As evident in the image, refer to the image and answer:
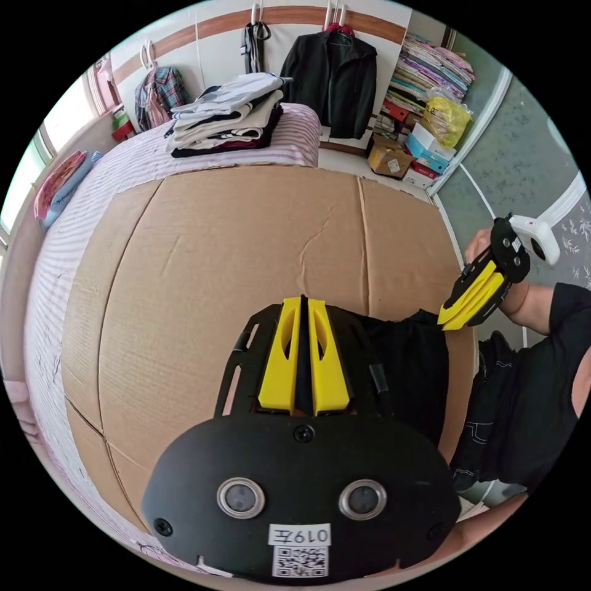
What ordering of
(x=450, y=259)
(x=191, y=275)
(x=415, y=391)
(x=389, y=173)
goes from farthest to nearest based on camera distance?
1. (x=389, y=173)
2. (x=450, y=259)
3. (x=191, y=275)
4. (x=415, y=391)

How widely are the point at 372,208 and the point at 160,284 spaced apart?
1.677 ft

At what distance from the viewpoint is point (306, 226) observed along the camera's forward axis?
1.107ft

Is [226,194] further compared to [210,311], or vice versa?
[226,194]

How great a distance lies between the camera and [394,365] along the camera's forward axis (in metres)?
0.239

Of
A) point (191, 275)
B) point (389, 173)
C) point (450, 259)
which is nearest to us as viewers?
point (191, 275)

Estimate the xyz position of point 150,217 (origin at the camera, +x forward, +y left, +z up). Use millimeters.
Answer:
(348, 412, 227)

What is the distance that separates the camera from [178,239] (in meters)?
0.325

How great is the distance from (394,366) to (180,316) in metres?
0.382

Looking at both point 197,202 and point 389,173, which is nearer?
point 197,202

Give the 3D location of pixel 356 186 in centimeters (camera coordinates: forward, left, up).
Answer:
(38.5, -15.5, 29.5)

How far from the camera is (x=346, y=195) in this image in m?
0.371

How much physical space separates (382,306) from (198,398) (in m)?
0.368

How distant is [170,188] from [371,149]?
219.7 cm

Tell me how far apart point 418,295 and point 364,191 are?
0.958 ft

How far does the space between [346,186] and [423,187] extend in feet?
7.259

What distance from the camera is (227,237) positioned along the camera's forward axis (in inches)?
12.85

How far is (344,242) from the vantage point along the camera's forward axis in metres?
0.331

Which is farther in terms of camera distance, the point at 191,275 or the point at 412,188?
the point at 412,188

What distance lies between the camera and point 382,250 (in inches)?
13.12

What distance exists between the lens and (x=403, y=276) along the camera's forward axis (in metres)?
0.320

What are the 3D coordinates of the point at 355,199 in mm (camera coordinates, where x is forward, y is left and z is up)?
(370, -141, 243)

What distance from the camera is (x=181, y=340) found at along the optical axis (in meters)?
0.268
